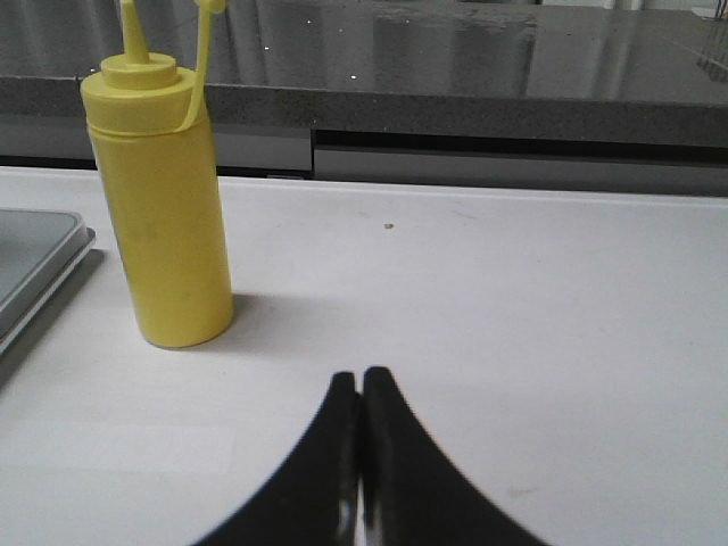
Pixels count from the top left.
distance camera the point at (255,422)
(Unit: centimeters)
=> The depth is 31.3 centimeters.
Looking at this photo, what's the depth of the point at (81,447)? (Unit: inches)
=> That's 11.6 inches.
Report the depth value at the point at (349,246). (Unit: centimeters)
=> I'd say 47.7 centimeters.
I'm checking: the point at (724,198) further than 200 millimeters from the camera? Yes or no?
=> Yes
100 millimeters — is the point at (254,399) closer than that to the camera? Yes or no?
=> No
